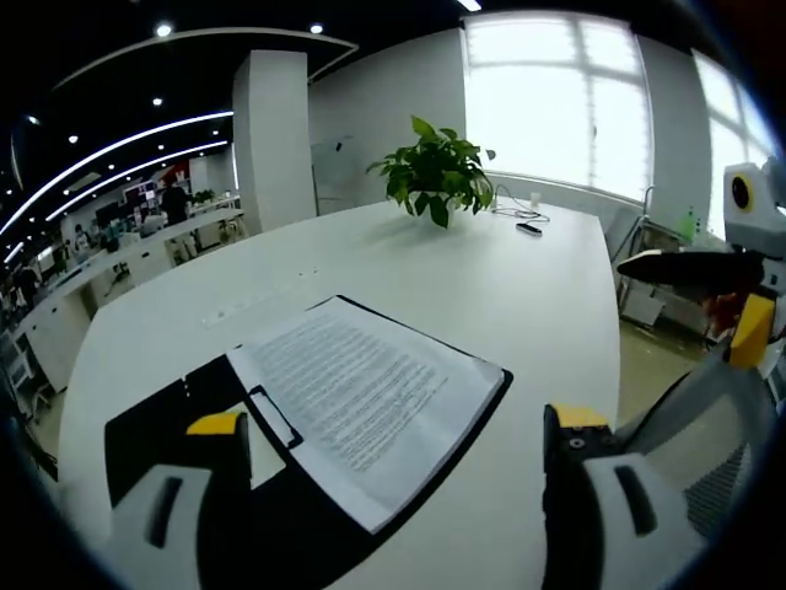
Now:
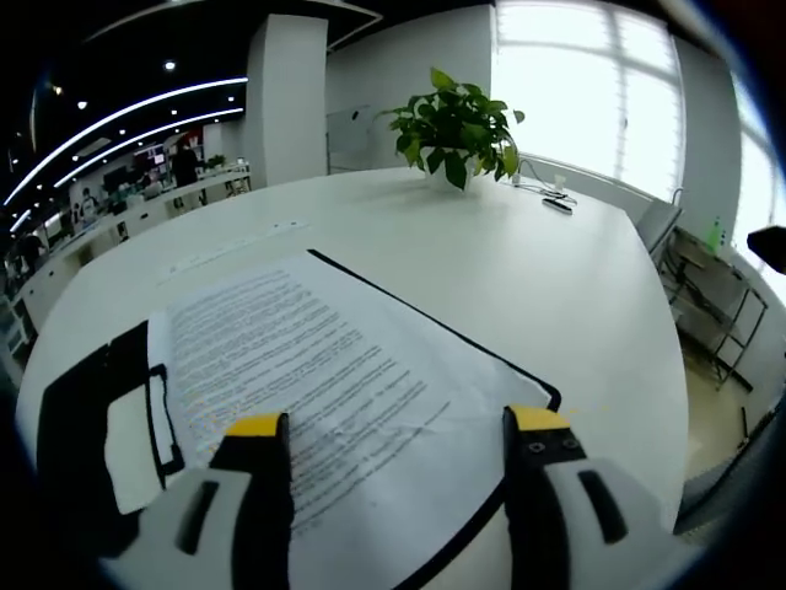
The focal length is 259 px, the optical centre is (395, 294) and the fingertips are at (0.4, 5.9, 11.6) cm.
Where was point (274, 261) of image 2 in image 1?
[315, 306]
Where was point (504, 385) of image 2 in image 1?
[480, 372]
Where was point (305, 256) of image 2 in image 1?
[336, 301]
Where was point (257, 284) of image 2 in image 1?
[314, 325]
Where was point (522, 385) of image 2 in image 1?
[492, 372]
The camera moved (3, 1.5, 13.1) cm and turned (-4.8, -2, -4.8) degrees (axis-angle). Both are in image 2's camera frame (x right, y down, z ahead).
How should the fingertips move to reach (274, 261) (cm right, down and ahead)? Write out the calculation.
In image 1: (315, 306)
Lens distortion: too large to triangulate
Depth ≈ 27.6 cm
Right of the camera ≈ -14.1 cm
Down from the camera ≈ -3.9 cm
Offset = (right, down, depth) - fingertips = (-14.1, -3.9, 27.6) - (0.4, 5.9, 11.6) = (-14.5, -9.8, 16.0) cm
Between the fingers? no
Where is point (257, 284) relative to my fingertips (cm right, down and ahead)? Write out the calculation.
In image 1: (314, 325)
Lens distortion: too large to triangulate
Depth ≈ 23.1 cm
Right of the camera ≈ -13.8 cm
Down from the camera ≈ -1.0 cm
Offset = (right, down, depth) - fingertips = (-13.8, -1.0, 23.1) - (0.4, 5.9, 11.6) = (-14.2, -6.9, 11.5) cm
Between the fingers? no
